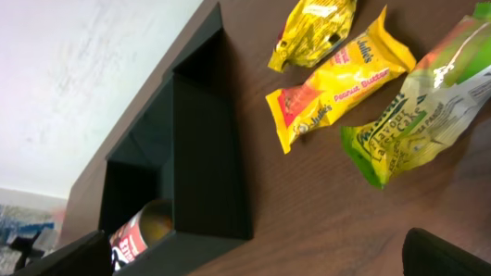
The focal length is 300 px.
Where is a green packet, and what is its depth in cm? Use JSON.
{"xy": [484, 51], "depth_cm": 15.4}
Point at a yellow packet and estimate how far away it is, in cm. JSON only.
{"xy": [308, 106], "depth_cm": 23.9}
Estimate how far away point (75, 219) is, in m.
0.825
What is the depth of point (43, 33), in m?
0.596
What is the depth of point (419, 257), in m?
0.084
